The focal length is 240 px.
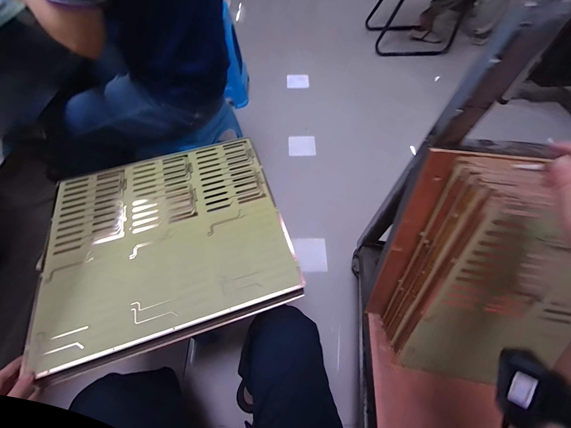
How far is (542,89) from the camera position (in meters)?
1.410

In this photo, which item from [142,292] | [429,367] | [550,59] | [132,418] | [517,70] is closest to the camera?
[517,70]

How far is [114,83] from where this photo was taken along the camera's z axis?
2.071ft

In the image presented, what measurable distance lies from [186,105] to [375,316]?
0.741m

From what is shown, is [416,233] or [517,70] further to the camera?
[416,233]

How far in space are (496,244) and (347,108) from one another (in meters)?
2.396

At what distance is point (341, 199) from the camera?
2836 mm

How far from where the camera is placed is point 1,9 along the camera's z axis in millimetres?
509

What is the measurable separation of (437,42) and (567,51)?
73.0cm

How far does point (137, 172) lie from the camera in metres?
0.605

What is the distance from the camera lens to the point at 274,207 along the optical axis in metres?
0.557

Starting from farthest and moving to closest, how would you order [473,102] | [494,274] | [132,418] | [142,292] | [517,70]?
[132,418] → [142,292] → [494,274] → [473,102] → [517,70]

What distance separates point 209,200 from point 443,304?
51.7cm

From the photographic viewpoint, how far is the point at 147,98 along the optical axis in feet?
1.991

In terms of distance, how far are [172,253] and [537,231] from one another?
607 millimetres

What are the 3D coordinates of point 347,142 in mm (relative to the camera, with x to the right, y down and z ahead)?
(659, -772, 2608)

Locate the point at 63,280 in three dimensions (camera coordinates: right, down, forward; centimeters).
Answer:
(-43.5, 13.0, 47.6)

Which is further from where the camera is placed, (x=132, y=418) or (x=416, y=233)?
(x=132, y=418)

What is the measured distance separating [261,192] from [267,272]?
0.192 metres

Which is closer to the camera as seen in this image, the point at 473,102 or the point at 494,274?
the point at 473,102

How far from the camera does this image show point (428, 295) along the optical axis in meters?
0.455

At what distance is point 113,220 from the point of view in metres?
0.547

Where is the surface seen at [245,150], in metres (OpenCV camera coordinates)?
(-0.107, -0.168, 0.645)
